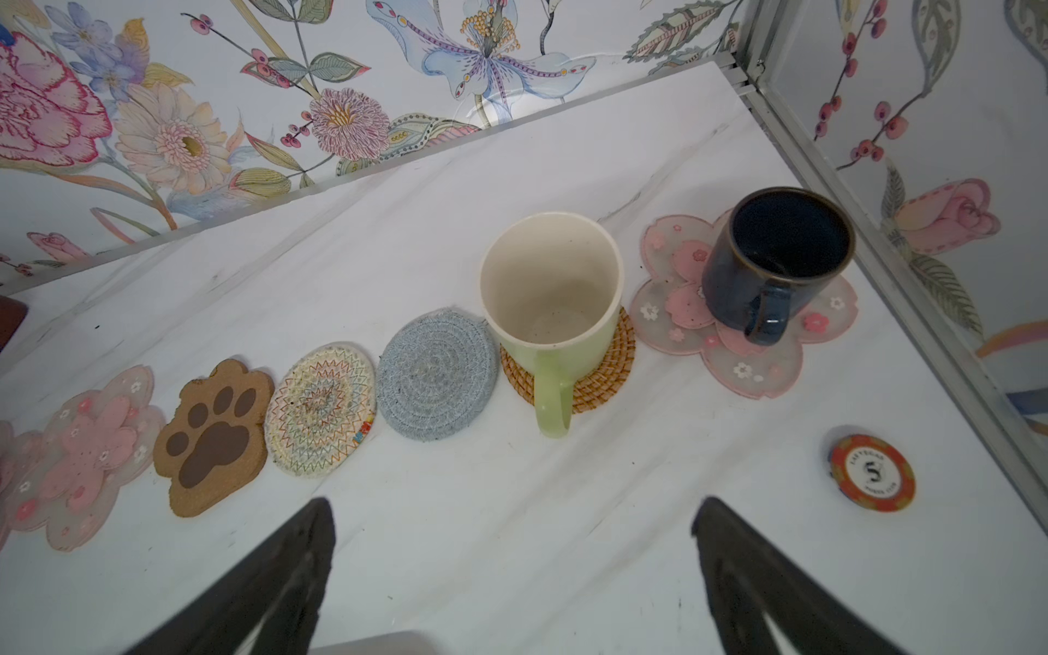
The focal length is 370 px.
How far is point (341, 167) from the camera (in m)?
0.48
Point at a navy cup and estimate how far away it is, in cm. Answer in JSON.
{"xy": [784, 246], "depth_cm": 24.4}
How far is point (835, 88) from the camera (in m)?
0.34
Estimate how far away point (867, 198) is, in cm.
33.5
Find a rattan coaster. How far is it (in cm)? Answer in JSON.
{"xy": [602, 383], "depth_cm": 27.6}
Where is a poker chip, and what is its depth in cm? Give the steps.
Pixel: (871, 471)
Edges: (849, 498), (897, 450)
Apparent span = √((897 − 849)² + (498 − 450)²) = 68 px
Real span ≈ 4.0 cm
Distance from the camera = focal length × real span ÷ apparent span = 370 × 4.0 ÷ 68 = 21.8 cm
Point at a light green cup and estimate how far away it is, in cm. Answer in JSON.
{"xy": [551, 271], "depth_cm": 25.5}
